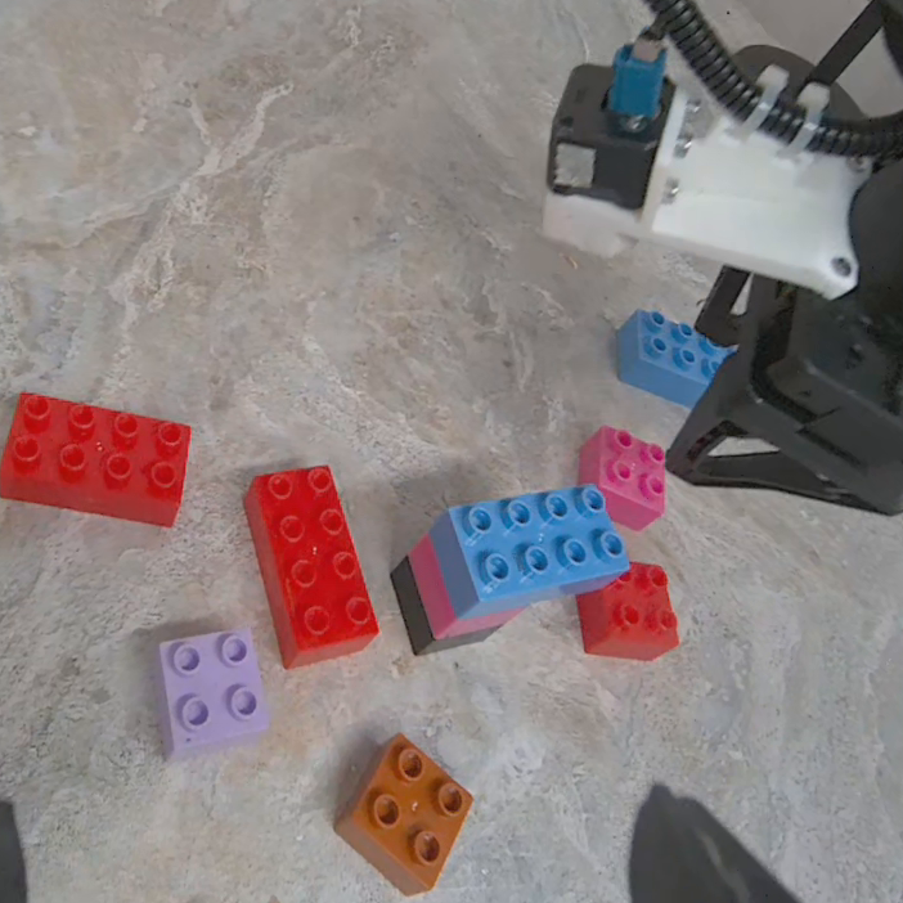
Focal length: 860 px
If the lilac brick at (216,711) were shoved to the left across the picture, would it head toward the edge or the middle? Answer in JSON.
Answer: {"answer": "the edge"}
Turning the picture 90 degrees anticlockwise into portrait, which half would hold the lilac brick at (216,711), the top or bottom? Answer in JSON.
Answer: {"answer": "bottom"}
